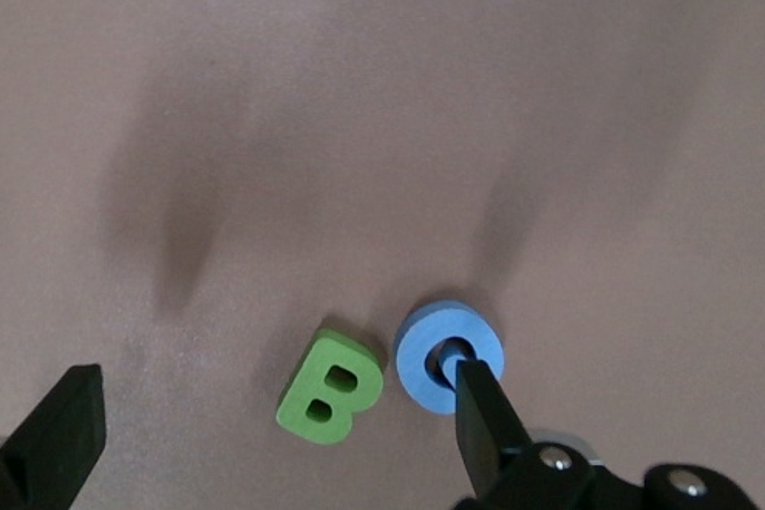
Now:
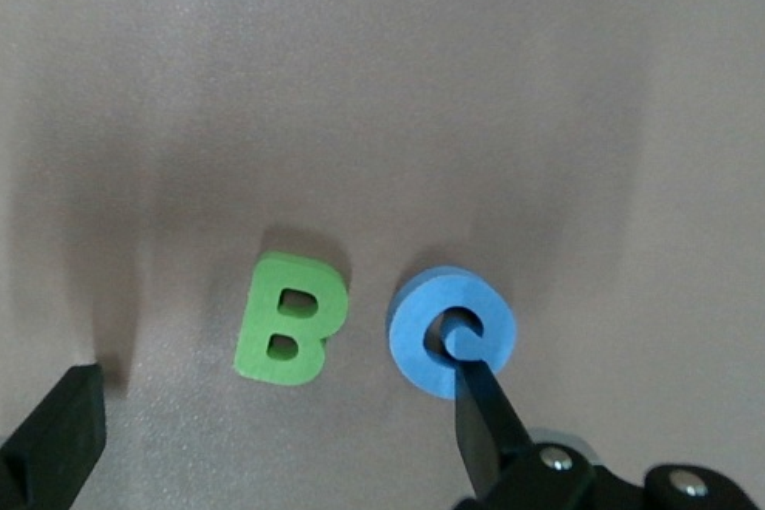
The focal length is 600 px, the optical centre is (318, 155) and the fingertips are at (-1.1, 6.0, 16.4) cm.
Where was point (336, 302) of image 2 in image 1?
[372, 385]
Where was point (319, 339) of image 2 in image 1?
[351, 411]
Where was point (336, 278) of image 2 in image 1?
[376, 364]
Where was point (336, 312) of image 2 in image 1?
[370, 393]
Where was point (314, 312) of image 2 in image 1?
[353, 389]
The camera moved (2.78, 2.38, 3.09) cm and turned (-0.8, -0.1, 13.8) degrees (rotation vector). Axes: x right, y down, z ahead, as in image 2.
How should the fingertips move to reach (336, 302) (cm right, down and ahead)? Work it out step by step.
In image 1: (372, 385)
Lens distortion: small
Corrected for the turn = (372, 385) rotated by (0.8, 0.1, -13.8) degrees = (425, 356)
Shift in x = 425 - 336 = 89 px
Pixels from centre = 425 - 318 = 107 px
Depth = (focal length * move right - pixels from centre * move ahead) / shift = (600 * 2.78 - 107 * 3.09) / 89 = (1668 - 330.63) / 89 = 1337.37 / 89 = 15.0 cm
Right of the camera = (x - centre x) * depth / focal length = (336 - 318) * 15.0 / 600 = 0.5 cm
Down from the camera = (y - centre y) * depth / focal length = (302 - 155) * 15.0 / 600 = 3.7 cm
From the fingertips = (right, down, depth) - fingertips = (0.5, 3.7, 15.0) - (-1.1, 6.0, 16.4) = (1.6, -2.3, -1.4) cm
Would the fingertips close on that exact spot? no
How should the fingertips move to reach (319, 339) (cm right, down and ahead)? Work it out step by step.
In image 1: (351, 411)
Lens distortion: small
Corrected for the turn = (351, 411) rotated by (0.8, 0.1, -13.8) degrees = (411, 386)
Shift in x = 411 - 319 = 92 px
Pixels from centre = 411 - 318 = 93 px
Depth = (focal length * move right - pixels from centre * move ahead) / shift = (600 * 2.78 - 93 * 3.09) / 92 = (1668 - 287.37) / 92 = 1380.63 / 92 = 15.0 cm
Right of the camera = (x - centre x) * depth / focal length = (319 - 318) * 15.0 / 600 = 0.0 cm
Down from the camera = (y - centre y) * depth / focal length = (339 - 155) * 15.0 / 600 = 4.6 cm
From the fingertips = (right, down, depth) - fingertips = (0.0, 4.6, 15.0) - (-1.1, 6.0, 16.4) = (1.1, -1.4, -1.4) cm
Would the fingertips close on that exact spot? maybe
